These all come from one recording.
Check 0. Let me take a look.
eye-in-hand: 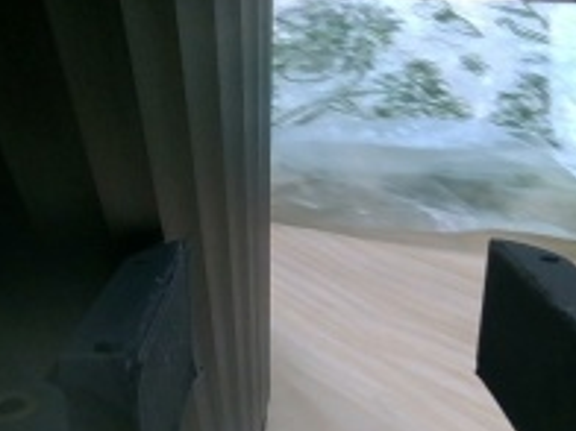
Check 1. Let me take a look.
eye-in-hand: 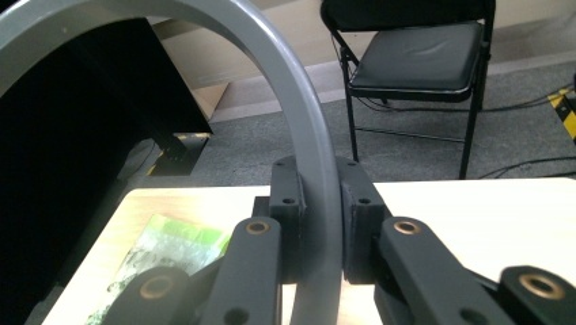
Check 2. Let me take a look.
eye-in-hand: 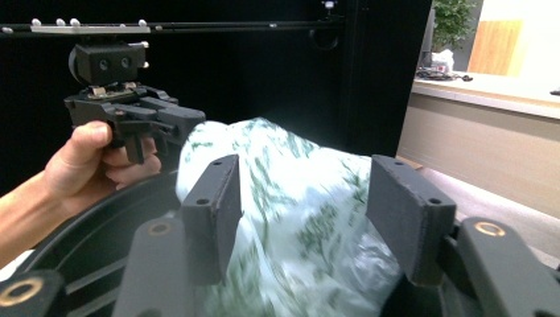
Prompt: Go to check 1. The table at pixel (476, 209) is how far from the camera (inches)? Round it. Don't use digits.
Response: Fifteen inches

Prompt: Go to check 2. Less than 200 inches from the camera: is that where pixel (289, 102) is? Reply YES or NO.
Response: YES

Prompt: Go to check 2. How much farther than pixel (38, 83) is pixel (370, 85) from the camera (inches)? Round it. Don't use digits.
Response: Twenty inches

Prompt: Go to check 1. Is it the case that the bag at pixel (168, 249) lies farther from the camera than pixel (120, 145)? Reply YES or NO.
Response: NO

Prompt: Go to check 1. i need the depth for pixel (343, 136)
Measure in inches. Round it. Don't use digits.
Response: Fifty-nine inches

